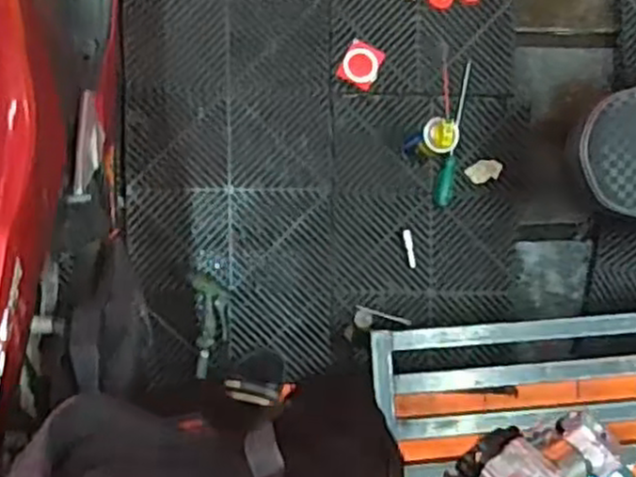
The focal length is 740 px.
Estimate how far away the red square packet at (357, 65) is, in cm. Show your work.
Edges: (370, 44), (350, 86)
True size parallel to the image plane ≈ 9.4 cm
Size in pixels = √((370 − 350)² + (86 − 44)²) = 47 px
Depth = focal length × true size ÷ size in pixels = 740 × 9.4 ÷ 47 = 148.0 cm
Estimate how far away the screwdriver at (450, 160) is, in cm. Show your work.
Edges: (467, 61), (442, 208)
True size parallel to the image plane ≈ 30.8 cm
Size in pixels = √((467 − 442)² + (208 − 61)²) = 149 px
Depth = focal length × true size ÷ size in pixels = 740 × 30.8 ÷ 149 = 153.0 cm
